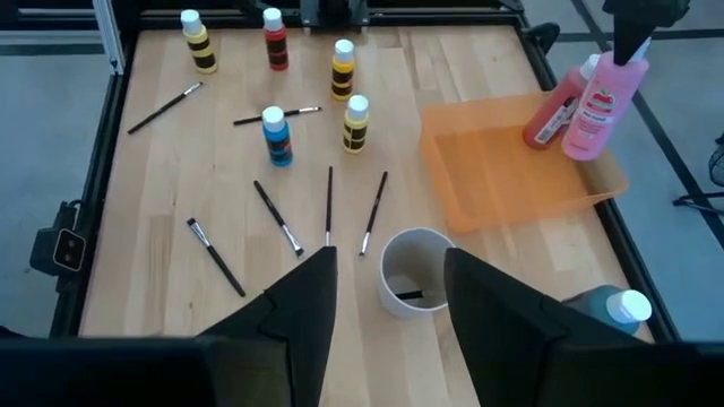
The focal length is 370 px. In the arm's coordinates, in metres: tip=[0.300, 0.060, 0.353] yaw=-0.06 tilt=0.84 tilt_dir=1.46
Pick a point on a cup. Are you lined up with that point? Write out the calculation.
Cup: at (410, 271)
Going straight down, the gripper lands at: (350, 360)
Error right in the image ≈ 0.073 m
Error up in the image ≈ 0.104 m
Image right, in the arm's axes = (cos(yaw), sin(yaw)) = (cos(-0.06), sin(-0.06)) = (0.998, -0.060)
Image up, in the arm's axes = (-sin(yaw), cos(yaw)) = (0.060, 0.998)
Move = error right * image right + error up * image up = 0.073 * (0.998, -0.060) + 0.104 * (0.060, 0.998) = (0.079, 0.099) m
Target = tip + move = (0.300, 0.060) + (0.079, 0.099) = (0.379, 0.159) m
Length of the move = sqrt(0.079^2 + 0.099^2) = 0.127 m
Lined up (within 0.02 m)? 0.127 >= 0.02, so no
